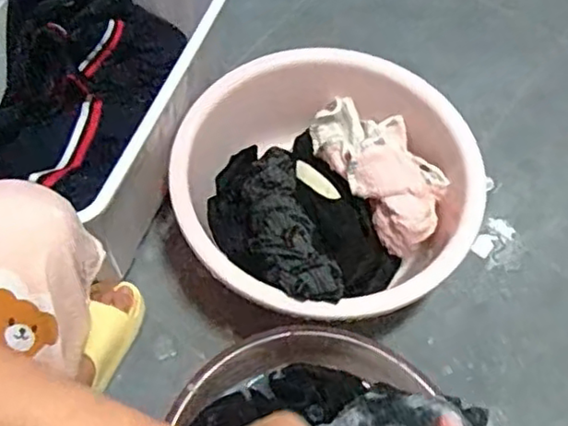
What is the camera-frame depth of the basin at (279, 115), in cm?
87.2
